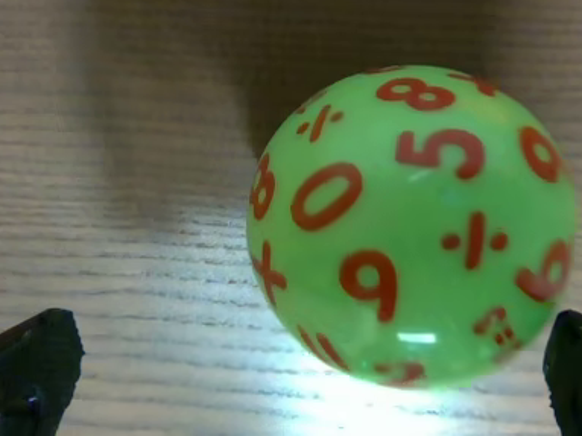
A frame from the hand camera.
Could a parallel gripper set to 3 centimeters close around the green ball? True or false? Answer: False.
